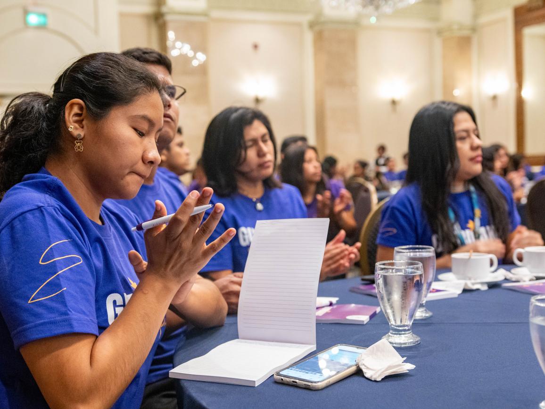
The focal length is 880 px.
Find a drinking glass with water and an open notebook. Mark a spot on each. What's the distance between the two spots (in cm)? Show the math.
Drinking glass with water: pixel (400, 298), depth ≈ 140.1 cm
Open notebook: pixel (269, 305), depth ≈ 149.9 cm
Difference in the image plane ≈ 20.5 cm
Depth difference = 149.9 − 140.1 = 9.8 cm
Straight-line distance = √(difference in the image plane² + depth difference²) = √(20.5² + 9.8²) = 22.7 cm
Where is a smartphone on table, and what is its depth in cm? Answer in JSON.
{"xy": [322, 367], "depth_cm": 130.6}
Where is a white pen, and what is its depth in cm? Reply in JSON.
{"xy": [167, 219], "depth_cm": 130.6}
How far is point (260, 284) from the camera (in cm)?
152.8
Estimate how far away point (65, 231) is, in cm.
129.3
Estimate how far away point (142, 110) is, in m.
1.40
